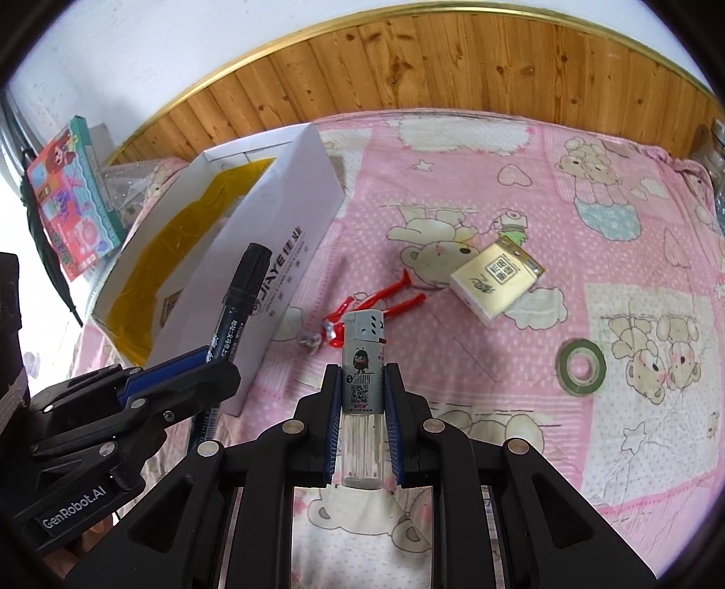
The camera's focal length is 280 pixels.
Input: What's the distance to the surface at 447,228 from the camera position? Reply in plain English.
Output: The surface at 447,228 sits 29.2 cm from the camera.
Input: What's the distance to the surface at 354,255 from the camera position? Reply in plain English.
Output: The surface at 354,255 sits 30.6 cm from the camera.
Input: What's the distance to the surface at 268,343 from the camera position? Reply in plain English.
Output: The surface at 268,343 sits 28.2 cm from the camera.
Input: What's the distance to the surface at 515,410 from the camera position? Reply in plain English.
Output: The surface at 515,410 sits 18.4 cm from the camera.
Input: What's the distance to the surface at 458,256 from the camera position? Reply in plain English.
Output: The surface at 458,256 sits 26.9 cm from the camera.
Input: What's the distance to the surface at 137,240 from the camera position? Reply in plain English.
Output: The surface at 137,240 sits 29.3 cm from the camera.
